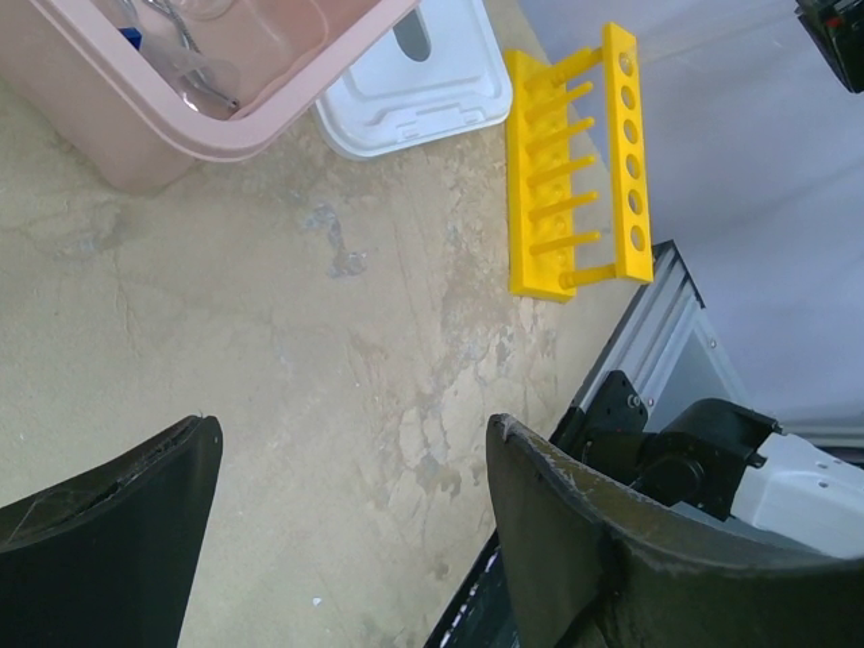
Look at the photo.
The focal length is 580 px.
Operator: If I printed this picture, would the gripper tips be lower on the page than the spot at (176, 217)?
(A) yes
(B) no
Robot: (A)
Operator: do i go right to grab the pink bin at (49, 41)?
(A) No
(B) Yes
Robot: (A)
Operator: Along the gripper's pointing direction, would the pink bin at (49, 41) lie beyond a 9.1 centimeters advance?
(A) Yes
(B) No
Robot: (A)
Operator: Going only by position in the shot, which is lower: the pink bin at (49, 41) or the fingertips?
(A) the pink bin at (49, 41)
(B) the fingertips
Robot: (B)
